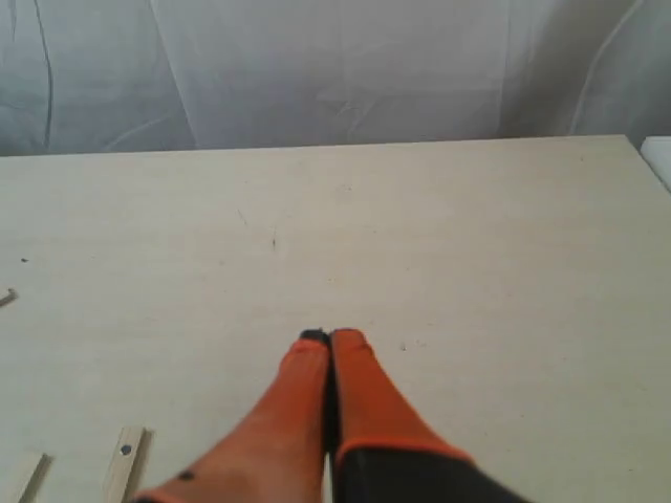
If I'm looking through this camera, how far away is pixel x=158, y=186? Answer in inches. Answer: 25.2
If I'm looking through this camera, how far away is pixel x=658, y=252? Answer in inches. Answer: 20.7
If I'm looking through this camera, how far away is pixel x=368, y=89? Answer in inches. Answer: 29.7
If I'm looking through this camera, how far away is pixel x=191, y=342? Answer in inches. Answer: 18.5
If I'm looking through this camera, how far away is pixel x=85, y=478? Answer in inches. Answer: 15.2
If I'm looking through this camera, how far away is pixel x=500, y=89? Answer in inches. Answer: 29.3
